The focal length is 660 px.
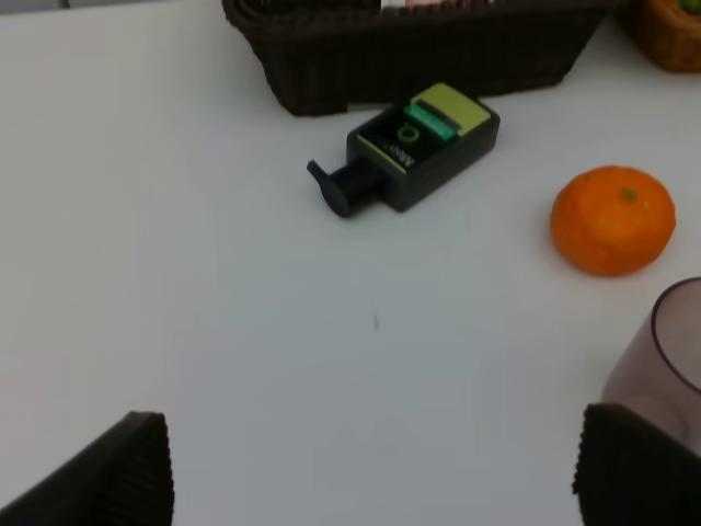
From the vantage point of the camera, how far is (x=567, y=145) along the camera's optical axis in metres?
0.51

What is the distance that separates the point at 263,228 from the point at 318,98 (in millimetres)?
119

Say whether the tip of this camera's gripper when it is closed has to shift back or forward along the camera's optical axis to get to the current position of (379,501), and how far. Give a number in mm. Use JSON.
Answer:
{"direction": "forward", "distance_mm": 224}

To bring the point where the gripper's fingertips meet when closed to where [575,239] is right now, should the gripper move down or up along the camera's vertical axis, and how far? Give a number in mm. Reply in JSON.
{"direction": "up", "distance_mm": 47}

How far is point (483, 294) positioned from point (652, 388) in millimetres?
139

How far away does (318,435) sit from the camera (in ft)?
1.21

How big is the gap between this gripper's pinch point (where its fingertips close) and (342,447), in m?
0.25

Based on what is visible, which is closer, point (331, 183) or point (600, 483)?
point (600, 483)

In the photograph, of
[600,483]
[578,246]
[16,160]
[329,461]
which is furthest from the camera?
[16,160]

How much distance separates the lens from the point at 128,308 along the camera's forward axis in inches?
16.57

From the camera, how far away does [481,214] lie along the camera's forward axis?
0.47m

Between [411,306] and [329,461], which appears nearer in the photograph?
[329,461]

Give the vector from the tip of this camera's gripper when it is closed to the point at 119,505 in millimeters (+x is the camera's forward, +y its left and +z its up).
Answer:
(-25, 38, -5)

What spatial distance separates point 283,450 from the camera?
36.4 cm

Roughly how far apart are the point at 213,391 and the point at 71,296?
4.67 inches

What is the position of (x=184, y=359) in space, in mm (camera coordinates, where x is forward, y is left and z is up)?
(399, 103, -56)

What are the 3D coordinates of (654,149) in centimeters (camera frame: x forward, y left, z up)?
(50.4, -22.4, 8.8)

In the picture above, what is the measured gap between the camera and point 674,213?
0.42m

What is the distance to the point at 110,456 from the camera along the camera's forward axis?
0.327ft

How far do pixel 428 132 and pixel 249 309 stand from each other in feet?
0.58

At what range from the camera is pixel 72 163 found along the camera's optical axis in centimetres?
49.8

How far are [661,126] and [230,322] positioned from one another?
0.36 metres

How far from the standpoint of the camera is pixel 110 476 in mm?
95

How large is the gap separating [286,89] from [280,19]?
66mm

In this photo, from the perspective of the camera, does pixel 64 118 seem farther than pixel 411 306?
Yes

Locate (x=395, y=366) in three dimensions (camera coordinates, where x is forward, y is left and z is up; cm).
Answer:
(39.5, -2.4, -6.0)

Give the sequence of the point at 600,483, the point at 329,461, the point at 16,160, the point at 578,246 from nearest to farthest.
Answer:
the point at 600,483
the point at 329,461
the point at 578,246
the point at 16,160
